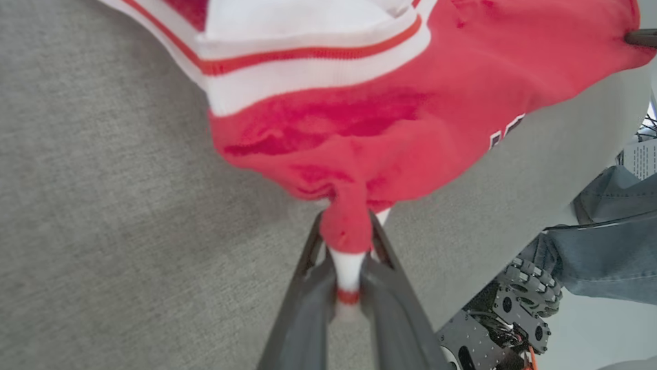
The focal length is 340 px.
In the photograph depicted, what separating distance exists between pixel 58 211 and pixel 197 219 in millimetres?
45

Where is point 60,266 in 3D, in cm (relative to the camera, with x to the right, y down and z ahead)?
(-9.2, 2.8, 12.2)

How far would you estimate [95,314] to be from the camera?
0.126m

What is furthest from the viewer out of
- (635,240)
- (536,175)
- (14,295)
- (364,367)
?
(635,240)

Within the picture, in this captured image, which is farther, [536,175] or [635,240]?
[635,240]

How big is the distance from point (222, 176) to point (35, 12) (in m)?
0.088

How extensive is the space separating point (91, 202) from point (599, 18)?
14.93 inches

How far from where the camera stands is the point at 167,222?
5.35 inches

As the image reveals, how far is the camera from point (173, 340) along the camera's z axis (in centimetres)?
13.8

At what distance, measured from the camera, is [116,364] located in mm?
129

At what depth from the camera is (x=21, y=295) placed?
0.386 feet

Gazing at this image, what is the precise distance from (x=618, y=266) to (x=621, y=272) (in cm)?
1.9

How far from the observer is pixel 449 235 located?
8.10 inches

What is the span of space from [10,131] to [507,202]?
261 mm

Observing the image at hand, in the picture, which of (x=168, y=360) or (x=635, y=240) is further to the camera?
(x=635, y=240)

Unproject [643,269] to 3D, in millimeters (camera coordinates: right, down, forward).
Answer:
(858, 232, 868)

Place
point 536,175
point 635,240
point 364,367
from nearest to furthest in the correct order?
1. point 364,367
2. point 536,175
3. point 635,240

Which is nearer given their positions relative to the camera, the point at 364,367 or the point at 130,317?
the point at 130,317

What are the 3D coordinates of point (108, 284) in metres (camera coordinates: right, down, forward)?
(-0.079, 0.036, 0.128)

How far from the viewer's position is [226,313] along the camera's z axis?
14.6cm

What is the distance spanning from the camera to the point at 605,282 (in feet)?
3.227

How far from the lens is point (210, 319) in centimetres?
14.3
